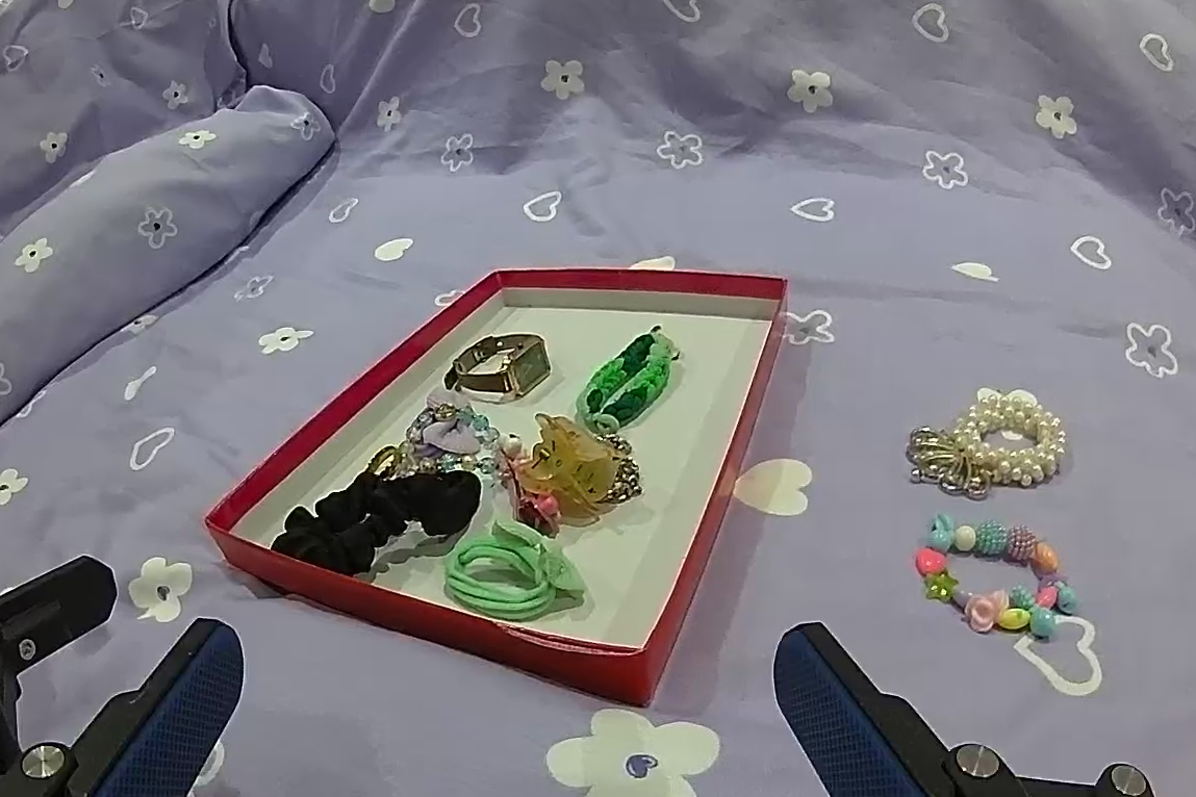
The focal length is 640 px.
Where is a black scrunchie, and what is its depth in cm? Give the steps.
Pixel: (354, 521)
Opposite edges: (288, 555), (473, 475)
Size in the image = sqrt((473 - 288)**2 + (555 - 475)**2) = 202 px
True size ~ 8.8 cm
Depth = focal length * true size / size in the image = 640 * 8.8 / 202 = 27.9 cm
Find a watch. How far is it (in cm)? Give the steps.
Pixel: (522, 352)
Opposite edges: (447, 374), (548, 362)
Size in the image = sqrt((548 - 447)**2 + (374 - 362)**2) = 102 px
True size ~ 6.1 cm
Depth = focal length * true size / size in the image = 640 * 6.1 / 102 = 38.3 cm
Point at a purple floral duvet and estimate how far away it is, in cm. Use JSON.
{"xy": [48, 249], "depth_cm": 51.5}
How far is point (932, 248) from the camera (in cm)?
37.3
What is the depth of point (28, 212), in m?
0.590
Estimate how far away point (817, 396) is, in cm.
30.2
